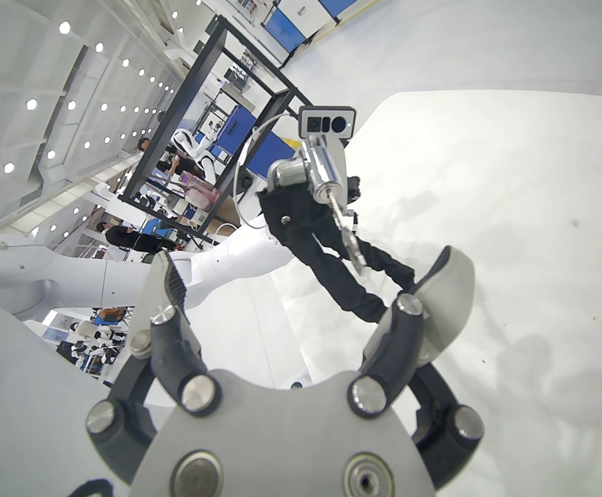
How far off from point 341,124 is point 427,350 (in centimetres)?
25.5

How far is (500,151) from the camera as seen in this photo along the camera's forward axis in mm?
316

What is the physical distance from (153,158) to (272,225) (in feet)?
3.32

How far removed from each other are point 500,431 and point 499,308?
0.13 metres

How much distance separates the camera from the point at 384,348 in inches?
2.74

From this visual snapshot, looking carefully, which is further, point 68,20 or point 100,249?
point 100,249

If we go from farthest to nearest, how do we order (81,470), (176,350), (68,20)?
(68,20), (81,470), (176,350)

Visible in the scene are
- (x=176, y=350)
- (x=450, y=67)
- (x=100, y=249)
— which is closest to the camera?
(x=176, y=350)

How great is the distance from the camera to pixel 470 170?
34.3 cm

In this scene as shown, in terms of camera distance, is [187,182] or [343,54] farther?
[343,54]

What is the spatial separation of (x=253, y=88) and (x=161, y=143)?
5.28 meters

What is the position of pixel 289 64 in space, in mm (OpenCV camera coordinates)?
(-7, -4556, 5680)

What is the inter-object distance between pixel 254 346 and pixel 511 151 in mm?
1766

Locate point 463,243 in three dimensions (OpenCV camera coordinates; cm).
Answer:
(24.9, 0.5, 30.7)

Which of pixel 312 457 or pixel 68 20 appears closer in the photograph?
pixel 312 457

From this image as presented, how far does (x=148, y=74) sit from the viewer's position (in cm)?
548.9

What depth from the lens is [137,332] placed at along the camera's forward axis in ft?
0.28

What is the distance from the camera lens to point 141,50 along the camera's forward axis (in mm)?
5026

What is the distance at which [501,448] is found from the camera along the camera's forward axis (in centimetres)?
18.7

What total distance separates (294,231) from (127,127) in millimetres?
7364

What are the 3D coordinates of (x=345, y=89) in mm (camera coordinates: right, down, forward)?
(669, -1791, 2615)

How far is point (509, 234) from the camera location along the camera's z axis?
0.879 feet

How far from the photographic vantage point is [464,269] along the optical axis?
0.08 meters
